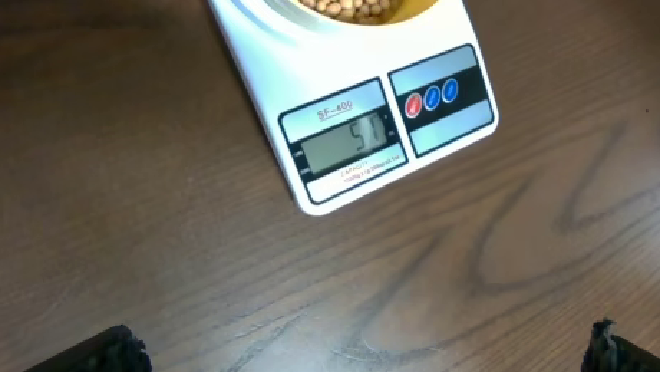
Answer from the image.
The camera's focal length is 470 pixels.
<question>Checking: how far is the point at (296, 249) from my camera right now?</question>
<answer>27.8 cm</answer>
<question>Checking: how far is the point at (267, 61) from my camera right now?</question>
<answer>25.6 cm</answer>
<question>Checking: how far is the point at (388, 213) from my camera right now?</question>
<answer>29.8 cm</answer>
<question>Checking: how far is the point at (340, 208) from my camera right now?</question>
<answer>28.8 cm</answer>
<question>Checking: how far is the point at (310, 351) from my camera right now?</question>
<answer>27.6 cm</answer>
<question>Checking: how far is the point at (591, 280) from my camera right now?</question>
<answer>34.6 cm</answer>
